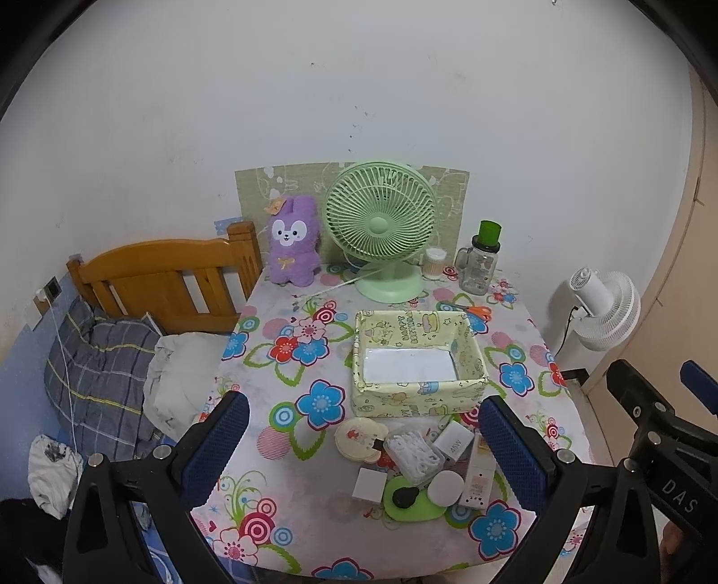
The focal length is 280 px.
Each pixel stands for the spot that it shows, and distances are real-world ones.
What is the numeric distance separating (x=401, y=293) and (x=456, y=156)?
373 mm

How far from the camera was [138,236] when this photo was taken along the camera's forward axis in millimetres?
665

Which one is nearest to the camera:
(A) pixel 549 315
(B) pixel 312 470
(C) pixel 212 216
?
(B) pixel 312 470

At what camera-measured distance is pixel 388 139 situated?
1.802 feet

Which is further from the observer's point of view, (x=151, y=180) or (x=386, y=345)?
(x=151, y=180)

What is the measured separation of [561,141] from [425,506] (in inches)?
34.95

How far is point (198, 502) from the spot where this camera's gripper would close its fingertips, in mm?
91

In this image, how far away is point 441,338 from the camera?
0.50 meters

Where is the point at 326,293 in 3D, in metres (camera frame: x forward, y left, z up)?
(0.666, 0.086, 0.050)

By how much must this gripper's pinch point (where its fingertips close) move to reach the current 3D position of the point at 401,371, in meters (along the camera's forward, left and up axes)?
(0.354, -0.071, -0.068)

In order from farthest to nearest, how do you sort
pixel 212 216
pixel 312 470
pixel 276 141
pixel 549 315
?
pixel 549 315
pixel 212 216
pixel 276 141
pixel 312 470

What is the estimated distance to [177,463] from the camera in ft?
0.19

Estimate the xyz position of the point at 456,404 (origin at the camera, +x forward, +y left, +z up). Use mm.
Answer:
(394, -145, -140)

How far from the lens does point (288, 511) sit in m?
0.30

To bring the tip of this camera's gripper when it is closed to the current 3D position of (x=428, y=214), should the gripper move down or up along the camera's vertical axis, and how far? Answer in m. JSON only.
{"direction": "up", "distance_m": 0.215}

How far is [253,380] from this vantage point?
47.2 cm

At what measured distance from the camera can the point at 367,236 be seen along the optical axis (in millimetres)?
494

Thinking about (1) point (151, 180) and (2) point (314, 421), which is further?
(1) point (151, 180)

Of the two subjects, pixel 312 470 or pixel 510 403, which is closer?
pixel 312 470

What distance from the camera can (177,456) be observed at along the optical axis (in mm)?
62

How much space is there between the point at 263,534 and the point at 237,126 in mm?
807

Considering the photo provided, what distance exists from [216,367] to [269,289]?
9.37 inches

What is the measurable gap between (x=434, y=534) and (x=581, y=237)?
0.94 m

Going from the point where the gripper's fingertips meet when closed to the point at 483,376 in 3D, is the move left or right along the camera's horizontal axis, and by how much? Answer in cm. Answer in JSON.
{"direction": "right", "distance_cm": 17.7}

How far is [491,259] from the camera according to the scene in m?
0.60

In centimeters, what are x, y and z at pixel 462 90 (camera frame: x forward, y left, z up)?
(45.1, -23.3, 52.0)

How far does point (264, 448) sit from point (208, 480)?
14.12 inches
